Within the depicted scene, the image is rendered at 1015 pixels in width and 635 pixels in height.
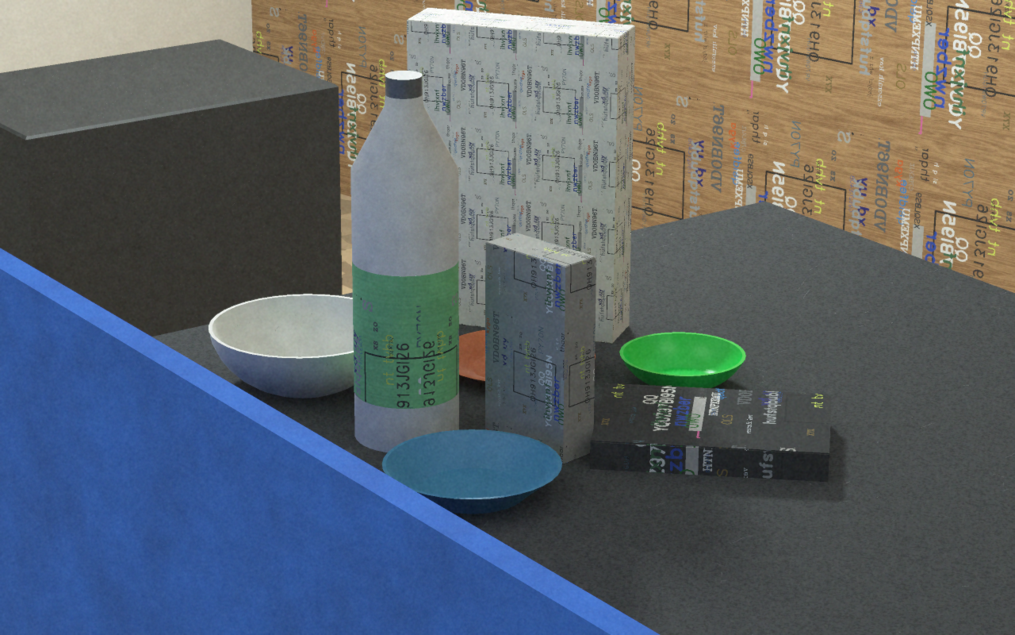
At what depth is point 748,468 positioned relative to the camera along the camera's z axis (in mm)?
2146

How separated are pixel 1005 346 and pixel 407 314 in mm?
614

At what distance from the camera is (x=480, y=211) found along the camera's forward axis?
8.027ft

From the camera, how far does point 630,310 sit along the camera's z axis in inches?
99.65

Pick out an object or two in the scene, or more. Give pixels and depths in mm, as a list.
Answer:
- bowl (682, 359): 2383 mm
- bottle (404, 274): 2141 mm

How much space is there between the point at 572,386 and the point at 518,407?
6.0 centimetres

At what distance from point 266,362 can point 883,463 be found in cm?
52.8

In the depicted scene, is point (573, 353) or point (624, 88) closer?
point (573, 353)

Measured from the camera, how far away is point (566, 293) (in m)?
2.124

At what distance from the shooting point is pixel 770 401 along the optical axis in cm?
224.1

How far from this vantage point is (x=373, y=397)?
2185mm

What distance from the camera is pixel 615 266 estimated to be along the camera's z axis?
2424 millimetres

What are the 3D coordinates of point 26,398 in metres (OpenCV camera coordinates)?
(-0.336, 0.057, 1.848)

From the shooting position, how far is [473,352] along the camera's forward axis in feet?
7.868

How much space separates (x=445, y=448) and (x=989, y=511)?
0.440m

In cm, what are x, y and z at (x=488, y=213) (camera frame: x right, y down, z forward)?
(-1.8, -9.6, 244.5)

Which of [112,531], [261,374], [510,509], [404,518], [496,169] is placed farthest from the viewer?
[496,169]

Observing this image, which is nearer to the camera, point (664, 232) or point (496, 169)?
point (496, 169)
